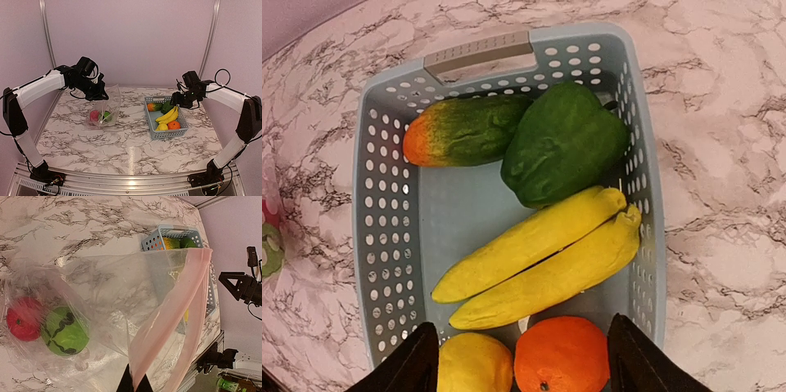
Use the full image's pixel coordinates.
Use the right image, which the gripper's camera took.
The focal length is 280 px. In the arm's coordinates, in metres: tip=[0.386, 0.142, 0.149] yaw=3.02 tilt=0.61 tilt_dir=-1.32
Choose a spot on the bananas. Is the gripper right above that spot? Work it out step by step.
Bananas: at (541, 257)
Spot straight below the gripper: (555, 281)
Error right in the image ≈ -0.012 m
Error up in the image ≈ 0.017 m
Image right, in the arm's axes = (cos(yaw), sin(yaw)) = (cos(3.02), sin(3.02)) = (-0.993, 0.121)
Image up, in the arm's axes = (-sin(yaw), cos(yaw)) = (-0.121, -0.993)
Move = error right · image right + error up · image up = -0.012 · (-0.993, 0.121) + 0.017 · (-0.121, -0.993) = (0.010, -0.018) m
Target = tip + move = (0.386, 0.142) + (0.010, -0.018) = (0.396, 0.124) m
Length of the move = √(0.010² + (-0.018)²) = 0.021 m
Lined up (within 0.02 m)? 0.021 ≥ 0.02, so no
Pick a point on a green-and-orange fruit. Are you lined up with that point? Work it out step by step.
Green-and-orange fruit: at (466, 131)
Spot straight below the gripper: (555, 281)
Error right in the image ≈ -0.060 m
Error up in the image ≈ 0.111 m
Image right, in the arm's axes = (cos(yaw), sin(yaw)) = (cos(3.02), sin(3.02)) = (-0.993, 0.121)
Image up, in the arm's axes = (-sin(yaw), cos(yaw)) = (-0.121, -0.993)
Move = error right · image right + error up · image up = -0.060 · (-0.993, 0.121) + 0.111 · (-0.121, -0.993) = (0.046, -0.117) m
Target = tip + move = (0.386, 0.142) + (0.046, -0.117) = (0.432, 0.025) m
Length of the move = √(0.046² + (-0.117)²) = 0.126 m
Lined up (within 0.02 m)? 0.126 ≥ 0.02, so no
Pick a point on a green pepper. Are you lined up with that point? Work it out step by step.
Green pepper: at (565, 151)
Spot straight below the gripper: (555, 281)
Error right in the image ≈ 0.012 m
Error up in the image ≈ 0.085 m
Image right, in the arm's axes = (cos(yaw), sin(yaw)) = (cos(3.02), sin(3.02)) = (-0.993, 0.121)
Image up, in the arm's axes = (-sin(yaw), cos(yaw)) = (-0.121, -0.993)
Move = error right · image right + error up · image up = 0.012 · (-0.993, 0.121) + 0.085 · (-0.121, -0.993) = (-0.022, -0.083) m
Target = tip + move = (0.386, 0.142) + (-0.022, -0.083) = (0.364, 0.059) m
Length of the move = √((-0.022)² + (-0.083)²) = 0.086 m
Lined up (within 0.02 m)? 0.086 ≥ 0.02, so no
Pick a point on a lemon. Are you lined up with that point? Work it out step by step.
Lemon: at (474, 365)
Spot straight below the gripper: (555, 281)
Error right in the image ≈ -0.054 m
Error up in the image ≈ -0.061 m
Image right, in the arm's axes = (cos(yaw), sin(yaw)) = (cos(3.02), sin(3.02)) = (-0.993, 0.121)
Image up, in the arm's axes = (-sin(yaw), cos(yaw)) = (-0.121, -0.993)
Move = error right · image right + error up · image up = -0.054 · (-0.993, 0.121) + (-0.061) · (-0.121, -0.993) = (0.061, 0.054) m
Target = tip + move = (0.386, 0.142) + (0.061, 0.054) = (0.447, 0.196) m
Length of the move = √(0.061² + 0.054²) = 0.081 m
Lined up (within 0.02 m)? 0.081 ≥ 0.02, so no
